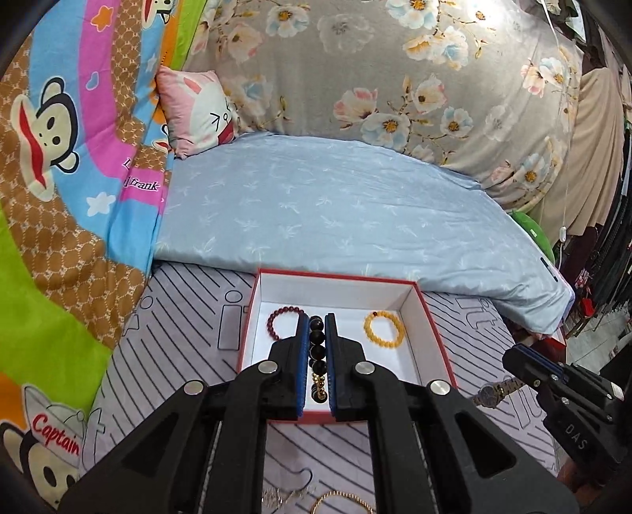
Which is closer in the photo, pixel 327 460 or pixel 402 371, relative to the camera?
pixel 327 460

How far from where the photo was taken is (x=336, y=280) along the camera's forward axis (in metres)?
0.333

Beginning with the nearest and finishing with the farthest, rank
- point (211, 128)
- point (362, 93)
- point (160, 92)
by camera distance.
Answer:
point (160, 92) < point (211, 128) < point (362, 93)

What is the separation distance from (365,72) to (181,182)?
0.814 m

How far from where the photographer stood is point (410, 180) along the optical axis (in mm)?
850

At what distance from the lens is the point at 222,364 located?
0.263 metres

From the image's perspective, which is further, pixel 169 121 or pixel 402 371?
pixel 169 121

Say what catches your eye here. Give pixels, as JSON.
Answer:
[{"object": "dark beaded bracelet", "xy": [317, 348]}]

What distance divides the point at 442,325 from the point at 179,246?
18.15 inches

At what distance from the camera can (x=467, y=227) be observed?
630mm

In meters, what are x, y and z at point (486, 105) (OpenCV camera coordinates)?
(0.789, -0.702, 0.756)

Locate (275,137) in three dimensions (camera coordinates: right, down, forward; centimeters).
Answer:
(-16.8, -49.8, 91.4)

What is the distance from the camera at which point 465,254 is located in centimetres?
50.4

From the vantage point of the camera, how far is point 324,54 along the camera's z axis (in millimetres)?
717

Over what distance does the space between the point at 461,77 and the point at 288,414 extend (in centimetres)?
122.6

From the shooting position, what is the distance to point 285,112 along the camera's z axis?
3.001 ft

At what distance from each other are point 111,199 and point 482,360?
2.320 ft

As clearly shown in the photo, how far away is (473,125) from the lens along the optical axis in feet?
2.773
